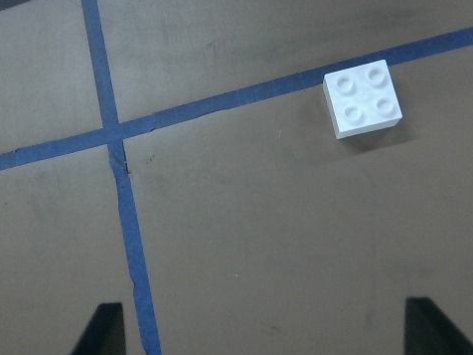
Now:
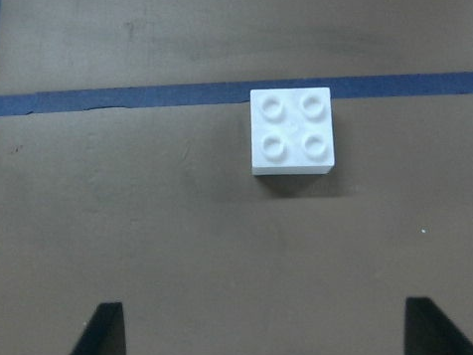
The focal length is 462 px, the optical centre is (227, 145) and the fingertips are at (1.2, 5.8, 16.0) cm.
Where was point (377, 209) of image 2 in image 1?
[441, 143]
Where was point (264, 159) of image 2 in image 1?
[348, 125]
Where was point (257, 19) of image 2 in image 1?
[311, 18]
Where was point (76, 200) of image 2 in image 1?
[205, 187]
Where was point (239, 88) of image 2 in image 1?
[310, 74]
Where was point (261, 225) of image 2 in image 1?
[353, 175]
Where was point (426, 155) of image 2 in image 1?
[471, 94]
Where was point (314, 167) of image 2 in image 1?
[387, 122]
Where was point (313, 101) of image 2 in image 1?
[375, 72]
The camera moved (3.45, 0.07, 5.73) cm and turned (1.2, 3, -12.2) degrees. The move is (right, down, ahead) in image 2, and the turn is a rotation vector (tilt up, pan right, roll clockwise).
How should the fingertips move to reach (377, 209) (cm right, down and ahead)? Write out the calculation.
Same point in image 1: (441, 143)
Lens distortion: small
With the camera's turn undone = (441, 143) rotated by (-1.2, -3, 12.2) degrees = (407, 194)
Shift in x = 407 - 377 = 30 px
Pixels from centre = 407 - 227 = 180 px
Depth = (focal length × move right - pixels from centre × move ahead) / shift = (462 × 3.45 - 180 × 5.73) / 30 = (1593.9 - 1031.4) / 30 = 562.5 / 30 = 18.8 cm
Right of the camera = (x - centre x) × depth / focal length = (377 - 227) × 18.8 / 462 = 6.1 cm
Down from the camera = (y - centre y) × depth / focal length = (209 - 145) × 18.8 / 462 = 2.6 cm
From the fingertips = (right, down, depth) - fingertips = (6.1, 2.6, 18.8) - (1.2, 5.8, 16.0) = (4.9, -3.2, 2.8) cm
Would closing now pinch that exact spot? no
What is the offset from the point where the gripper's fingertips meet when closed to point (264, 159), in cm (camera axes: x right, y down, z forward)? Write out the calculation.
Same point in image 1: (348, 125)
Lens distortion: small
With the camera's turn undone = (348, 125) rotated by (-1.2, -3, 12.2) degrees = (323, 158)
Shift in x = 323 - 264 = 59 px
Pixels from centre = 323 - 227 = 96 px
Depth = (focal length × move right - pixels from centre × move ahead) / shift = (462 × 3.45 - 96 × 5.73) / 59 = (1593.9 - 550.08) / 59 = 1043.82 / 59 = 17.7 cm
Right of the camera = (x - centre x) × depth / focal length = (264 - 227) × 17.7 / 462 = 1.4 cm
Down from the camera = (y - centre y) × depth / focal length = (159 - 145) × 17.7 / 462 = 0.5 cm
From the fingertips = (right, down, depth) - fingertips = (1.4, 0.5, 17.7) - (1.2, 5.8, 16.0) = (0.2, -5.3, 1.7) cm
Would closing now pinch that exact spot? no
